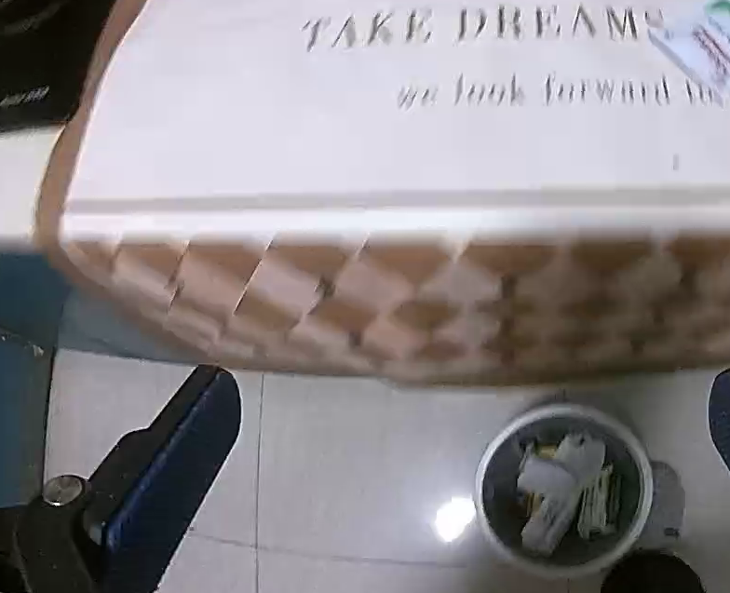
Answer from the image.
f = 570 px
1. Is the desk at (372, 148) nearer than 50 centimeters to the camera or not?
yes
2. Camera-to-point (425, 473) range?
I'd estimate 101.0 centimeters.
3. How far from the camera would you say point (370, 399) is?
Estimated at 106.8 centimeters.
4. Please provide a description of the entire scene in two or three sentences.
A tabletop with a white surface bearing printed lettering and a brown checkered border extends across the upper part of the view, with a small, partly visible packet-like item at its upper right. Below it, a round, light-rimmed bin holding crumpled wrappers or similar refuse stands on a glossy, pale tiled floor. Dark gripper fingers are visible at the left and right edges.
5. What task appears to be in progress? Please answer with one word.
Tidying
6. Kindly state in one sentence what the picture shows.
The picture shows a gripper's view of a white surface with printed lettering and a brown checkered edge, above a tiled floor on which a bin containing refuse stands.
